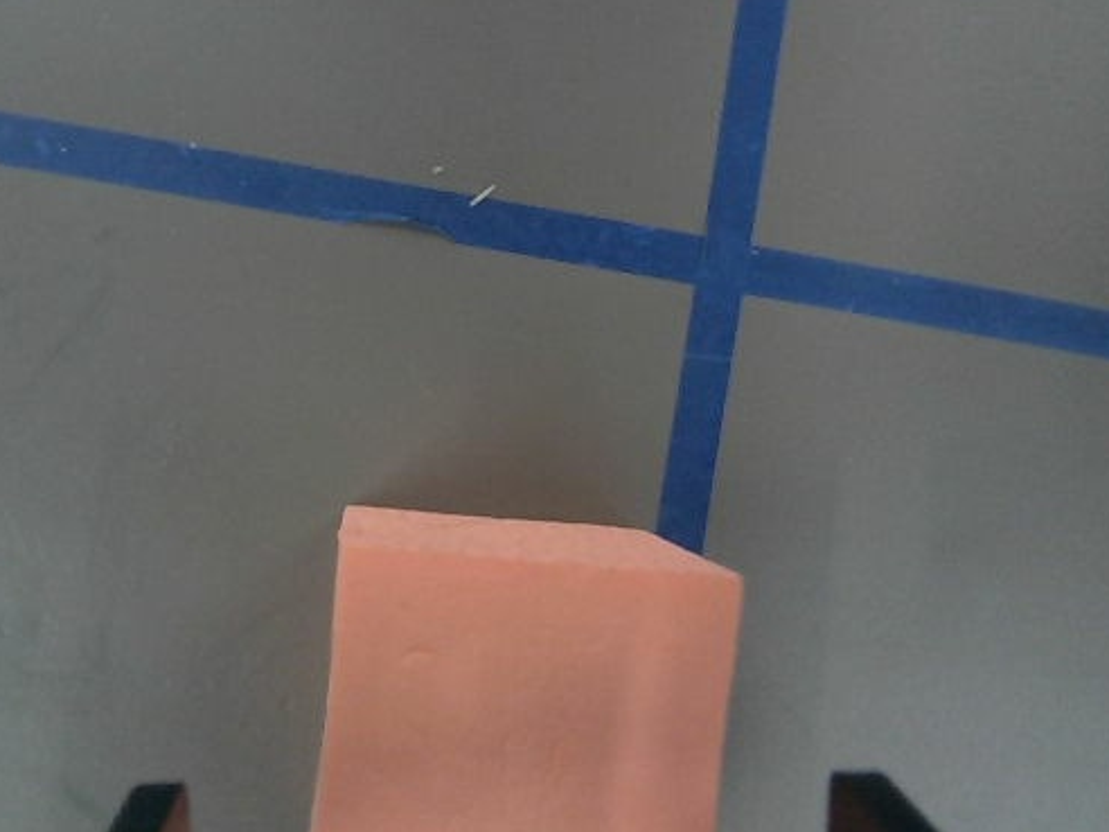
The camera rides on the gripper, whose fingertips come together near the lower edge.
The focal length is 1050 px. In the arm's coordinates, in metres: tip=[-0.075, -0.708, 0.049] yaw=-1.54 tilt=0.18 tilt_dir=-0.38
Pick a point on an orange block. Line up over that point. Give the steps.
Orange block: at (517, 799)
Where the gripper would land: (501, 801)
Gap right in the picture ≈ 0.000 m
Gap up in the picture ≈ 0.004 m
Picture right, in the arm's axes = (cos(yaw), sin(yaw)) = (cos(-1.54), sin(-1.54)) = (0.031, -1.000)
Picture up, in the arm's axes = (-sin(yaw), cos(yaw)) = (1.000, 0.031)
Move = gap right * picture right + gap up * picture up = 0.000 * (0.031, -1.000) + 0.004 * (1.000, 0.031) = (0.004, 0.000) m
New position = tip + move = (-0.075, -0.708) + (0.004, 0.000) = (-0.071, -0.708) m
Distance to move = sqrt(0.004^2 + 0.000^2) = 0.004 m
Already lined up (within 0.02 m)? 0.004 < 0.02, so yes
